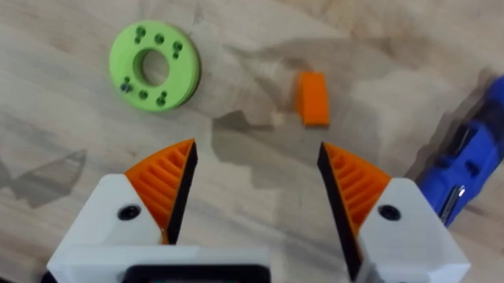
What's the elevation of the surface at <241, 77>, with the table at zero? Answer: Approx. 0 mm.
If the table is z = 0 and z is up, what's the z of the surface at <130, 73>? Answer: Approx. 21 mm.
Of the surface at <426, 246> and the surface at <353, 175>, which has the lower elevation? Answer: The surface at <353, 175>.
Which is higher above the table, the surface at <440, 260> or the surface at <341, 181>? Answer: The surface at <440, 260>.
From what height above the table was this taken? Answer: Approx. 312 mm.
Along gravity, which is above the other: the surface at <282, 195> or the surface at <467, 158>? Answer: The surface at <467, 158>.
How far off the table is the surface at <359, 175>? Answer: Approx. 197 mm.
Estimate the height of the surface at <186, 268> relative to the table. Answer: Approx. 250 mm.
